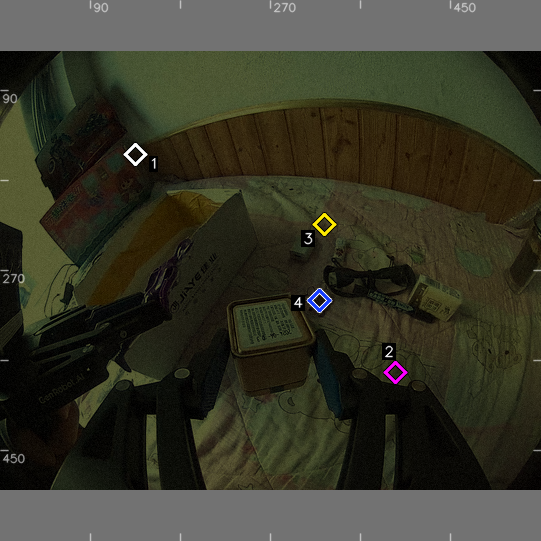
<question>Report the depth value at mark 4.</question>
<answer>Approx. 28.4 cm.</answer>
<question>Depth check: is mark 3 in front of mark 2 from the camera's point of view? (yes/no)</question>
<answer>No.</answer>
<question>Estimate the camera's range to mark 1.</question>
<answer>Approx. 64.7 cm.</answer>
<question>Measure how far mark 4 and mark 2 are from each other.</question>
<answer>Approx. 14.6 cm.</answer>
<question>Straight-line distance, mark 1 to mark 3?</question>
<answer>Approx. 86.7 cm.</answer>
